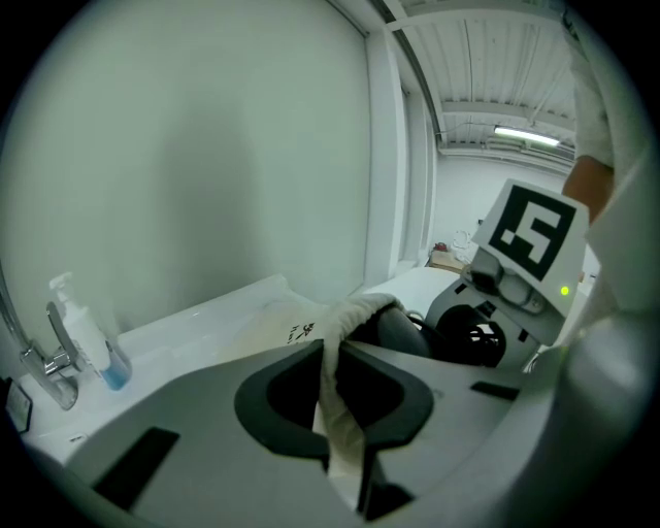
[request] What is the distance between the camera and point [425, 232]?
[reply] 2040 mm
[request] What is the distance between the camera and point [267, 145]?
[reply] 396 mm
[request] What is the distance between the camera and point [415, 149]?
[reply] 1401 mm
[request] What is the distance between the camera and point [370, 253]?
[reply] 1120 mm
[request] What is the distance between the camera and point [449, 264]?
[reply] 1525 mm
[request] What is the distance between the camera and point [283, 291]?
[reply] 363 mm
